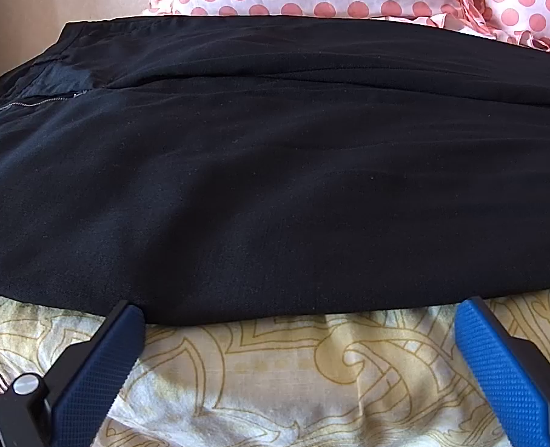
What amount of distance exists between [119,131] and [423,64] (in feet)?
0.715

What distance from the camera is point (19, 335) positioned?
108 mm

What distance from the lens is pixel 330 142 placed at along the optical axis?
0.179 meters

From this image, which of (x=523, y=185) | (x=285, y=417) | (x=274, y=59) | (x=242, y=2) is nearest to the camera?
(x=285, y=417)

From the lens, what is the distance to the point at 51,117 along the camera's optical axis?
0.220m

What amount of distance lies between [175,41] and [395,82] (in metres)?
0.229

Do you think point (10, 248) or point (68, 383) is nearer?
point (68, 383)

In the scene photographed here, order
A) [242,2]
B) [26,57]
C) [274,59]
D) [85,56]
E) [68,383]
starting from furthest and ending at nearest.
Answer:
[26,57], [242,2], [85,56], [274,59], [68,383]

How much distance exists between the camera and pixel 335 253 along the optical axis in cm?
12.4

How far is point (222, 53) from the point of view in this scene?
0.263 m

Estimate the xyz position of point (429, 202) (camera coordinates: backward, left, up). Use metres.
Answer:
(-0.142, -0.063, 0.008)

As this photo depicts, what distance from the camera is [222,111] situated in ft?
0.676

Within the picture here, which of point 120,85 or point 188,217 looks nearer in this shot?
point 188,217

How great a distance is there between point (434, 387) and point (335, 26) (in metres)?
0.366

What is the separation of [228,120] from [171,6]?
0.412 metres

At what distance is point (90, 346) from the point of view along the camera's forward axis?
3.29 inches

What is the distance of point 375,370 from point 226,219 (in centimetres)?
7.5

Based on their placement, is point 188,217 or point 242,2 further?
point 242,2

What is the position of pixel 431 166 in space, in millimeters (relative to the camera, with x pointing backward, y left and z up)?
(-159, -72, 26)

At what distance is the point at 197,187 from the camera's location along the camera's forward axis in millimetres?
150

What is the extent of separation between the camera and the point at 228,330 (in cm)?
11.1

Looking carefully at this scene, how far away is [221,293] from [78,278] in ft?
0.169

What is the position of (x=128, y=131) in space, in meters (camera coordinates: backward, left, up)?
(-0.187, 0.080, 0.049)
